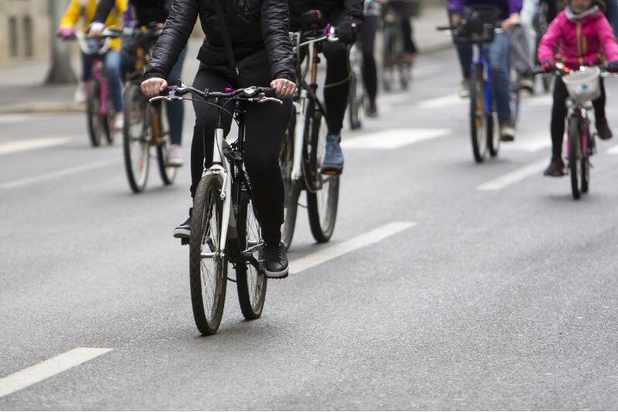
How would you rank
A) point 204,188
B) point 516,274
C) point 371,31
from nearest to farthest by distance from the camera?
point 204,188 → point 516,274 → point 371,31

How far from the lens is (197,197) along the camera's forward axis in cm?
1120

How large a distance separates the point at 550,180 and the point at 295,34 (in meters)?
7.67

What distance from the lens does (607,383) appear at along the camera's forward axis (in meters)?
10.2

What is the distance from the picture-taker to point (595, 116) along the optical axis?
2111cm

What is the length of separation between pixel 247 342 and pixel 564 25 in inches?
352

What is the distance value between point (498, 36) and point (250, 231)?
1295cm

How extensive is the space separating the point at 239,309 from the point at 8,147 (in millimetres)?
16963

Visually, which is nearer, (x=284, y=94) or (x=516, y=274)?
(x=284, y=94)

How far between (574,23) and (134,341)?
9.02m

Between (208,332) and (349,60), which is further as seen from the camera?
(349,60)

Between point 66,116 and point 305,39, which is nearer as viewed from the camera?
point 305,39

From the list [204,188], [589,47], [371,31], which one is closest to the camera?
[204,188]

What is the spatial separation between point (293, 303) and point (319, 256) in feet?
8.77

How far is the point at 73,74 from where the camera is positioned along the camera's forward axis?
155 feet

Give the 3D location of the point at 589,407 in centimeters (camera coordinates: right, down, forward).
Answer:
(94, 68, 961)

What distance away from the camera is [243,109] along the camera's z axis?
1202 cm

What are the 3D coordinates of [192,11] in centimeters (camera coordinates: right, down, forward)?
(-48, -81, 1188)

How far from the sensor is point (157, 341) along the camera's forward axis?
1169 cm

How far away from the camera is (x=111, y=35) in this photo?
2195 centimetres

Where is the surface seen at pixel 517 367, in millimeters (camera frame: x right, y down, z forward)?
(779, 604, 10711)

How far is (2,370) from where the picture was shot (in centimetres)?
1062

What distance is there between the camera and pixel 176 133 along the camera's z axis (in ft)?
73.0
